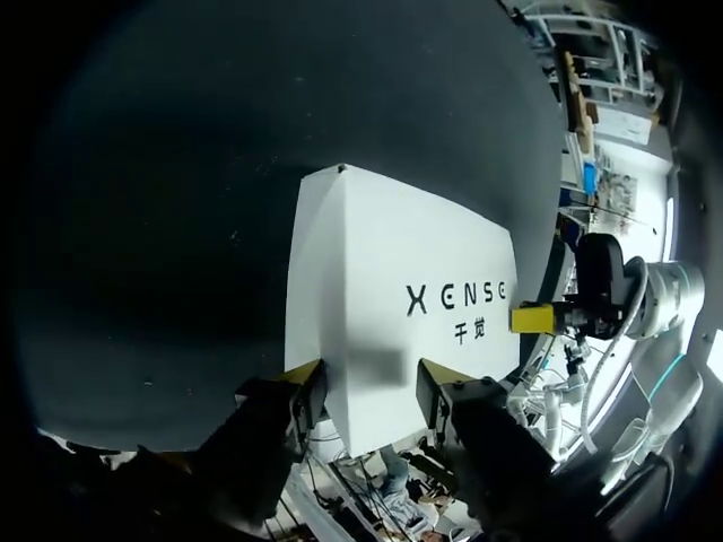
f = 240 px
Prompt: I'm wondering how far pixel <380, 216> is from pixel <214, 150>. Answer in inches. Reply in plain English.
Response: Measured point to point, pixel <214, 150> and pixel <380, 216> are 4in apart.

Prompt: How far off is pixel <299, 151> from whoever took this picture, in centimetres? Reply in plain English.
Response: From the lens, pixel <299, 151> is about 12cm away.

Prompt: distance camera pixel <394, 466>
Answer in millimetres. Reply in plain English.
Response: Pixel <394, 466> lies at roughly 1351mm from the camera.

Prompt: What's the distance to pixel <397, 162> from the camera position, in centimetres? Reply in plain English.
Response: The z-distance from the camera to pixel <397, 162> is 16cm.

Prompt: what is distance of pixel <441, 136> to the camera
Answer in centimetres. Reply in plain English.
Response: From the viewpoint of this photo, pixel <441, 136> is 17cm away.

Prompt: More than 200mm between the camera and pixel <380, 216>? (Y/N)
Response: N

